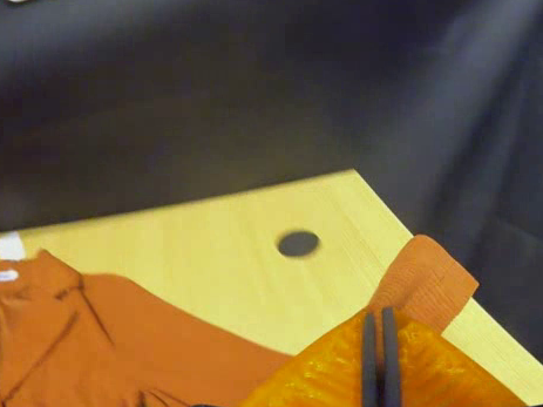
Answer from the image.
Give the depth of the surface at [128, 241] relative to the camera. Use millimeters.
503
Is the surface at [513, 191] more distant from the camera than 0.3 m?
Yes
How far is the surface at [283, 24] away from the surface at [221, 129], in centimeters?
17.3
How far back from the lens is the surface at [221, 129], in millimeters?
485
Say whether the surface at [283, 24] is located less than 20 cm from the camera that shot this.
No
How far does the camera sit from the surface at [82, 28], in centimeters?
34.9
